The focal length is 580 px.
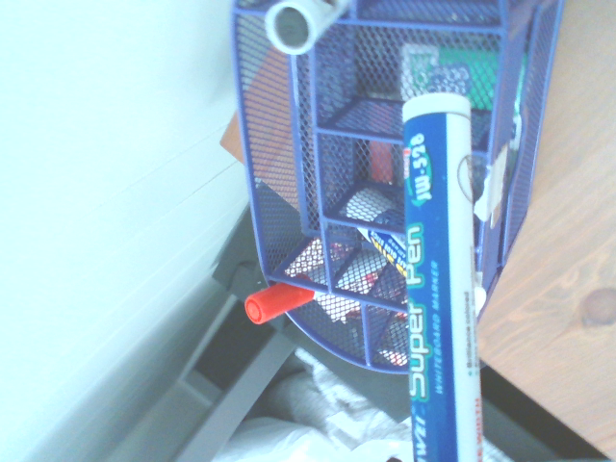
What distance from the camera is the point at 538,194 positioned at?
0.330m

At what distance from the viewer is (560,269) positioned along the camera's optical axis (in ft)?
1.120

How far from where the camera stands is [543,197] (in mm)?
330

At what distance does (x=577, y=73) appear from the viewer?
293mm

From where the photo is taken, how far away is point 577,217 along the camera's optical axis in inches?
12.80

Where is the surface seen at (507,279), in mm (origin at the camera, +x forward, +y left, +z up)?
(364, -123, -34)

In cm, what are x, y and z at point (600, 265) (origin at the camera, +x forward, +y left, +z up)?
(32.8, -16.2, -2.2)

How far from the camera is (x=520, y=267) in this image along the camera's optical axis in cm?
35.5

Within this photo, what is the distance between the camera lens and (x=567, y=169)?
0.316 m

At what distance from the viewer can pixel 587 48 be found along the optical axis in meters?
0.287

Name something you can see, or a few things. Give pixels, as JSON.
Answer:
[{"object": "grey-ended pen", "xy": [291, 27]}]
